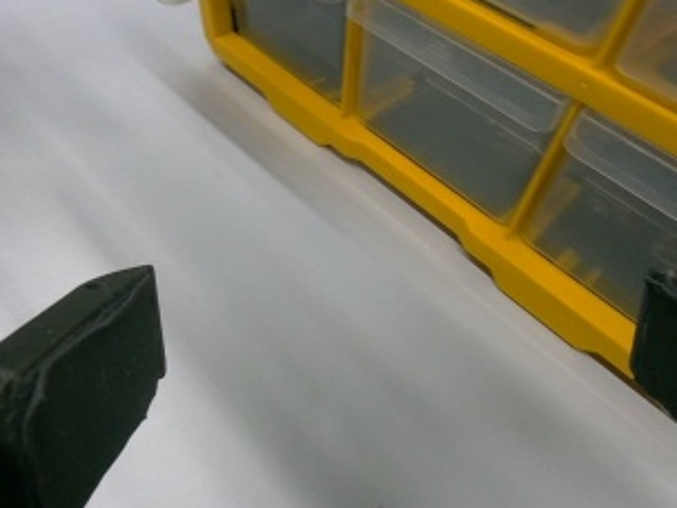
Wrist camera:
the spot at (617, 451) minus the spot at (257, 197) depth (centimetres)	-8
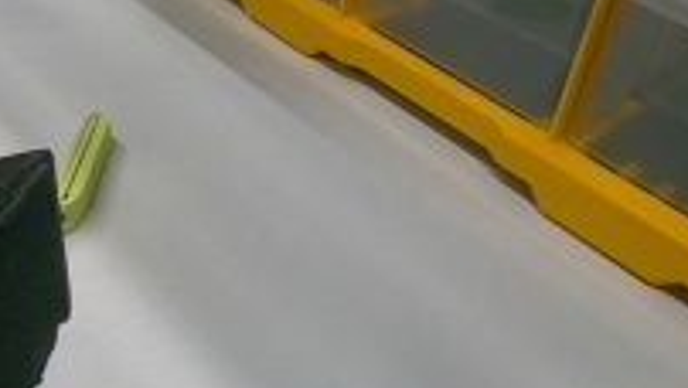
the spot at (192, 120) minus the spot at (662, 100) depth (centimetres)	6
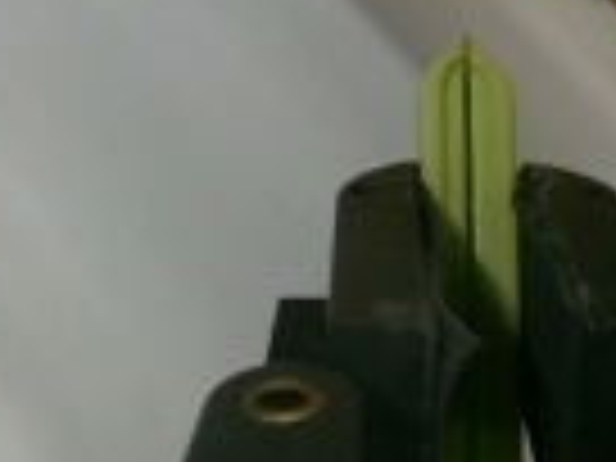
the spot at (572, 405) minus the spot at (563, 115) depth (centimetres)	-13
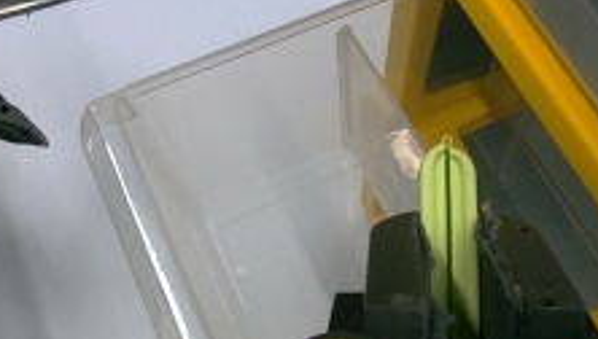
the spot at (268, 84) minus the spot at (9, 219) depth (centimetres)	-18
